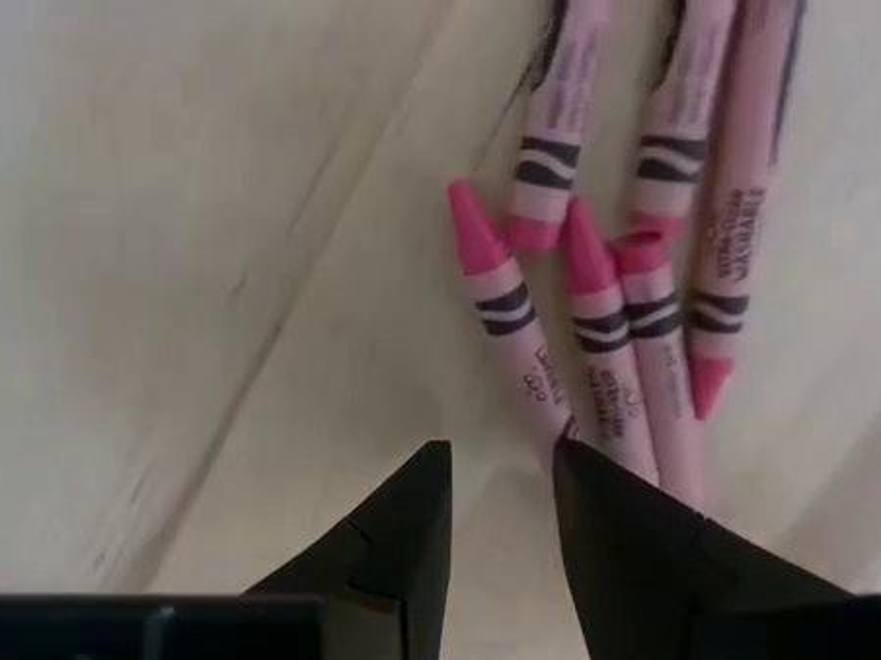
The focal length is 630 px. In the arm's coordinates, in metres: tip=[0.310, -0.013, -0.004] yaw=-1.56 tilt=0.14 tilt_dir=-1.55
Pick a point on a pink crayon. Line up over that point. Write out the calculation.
Pink crayon: at (542, 195)
Where the gripper would land: (502, 444)
Error right in the image ≈ 0.003 m
Error up in the image ≈ 0.045 m
Image right, in the arm's axes = (cos(yaw), sin(yaw)) = (cos(-1.56), sin(-1.56)) = (0.011, -1.000)
Image up, in the arm's axes = (-sin(yaw), cos(yaw)) = (1.000, 0.011)
Move = error right × image right + error up × image up = 0.003 × (0.011, -1.000) + 0.045 × (1.000, 0.011) = (0.045, -0.003) m
Goal = tip + move = (0.310, -0.013) + (0.045, -0.003) = (0.355, -0.016) m
Length of the move = √(0.045² + (-0.003)²) = 0.045 m
Lined up before moving (within 0.02 m)? 0.045 ≥ 0.02, so no
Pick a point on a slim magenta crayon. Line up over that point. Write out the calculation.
Slim magenta crayon: at (599, 318)
Where the gripper would land: (502, 444)
Error right in the image ≈ 0.013 m
Error up in the image ≈ 0.026 m
Image right, in the arm's axes = (cos(yaw), sin(yaw)) = (cos(-1.56), sin(-1.56)) = (0.011, -1.000)
Image up, in the arm's axes = (-sin(yaw), cos(yaw)) = (1.000, 0.011)
Move = error right × image right + error up × image up = 0.013 × (0.011, -1.000) + 0.026 × (1.000, 0.011) = (0.026, -0.013) m
Goal = tip + move = (0.310, -0.013) + (0.026, -0.013) = (0.336, -0.026) m
Length of the move = √(0.026² + (-0.013)²) = 0.029 m
Lined up before moving (within 0.02 m)? 0.029 ≥ 0.02, so no
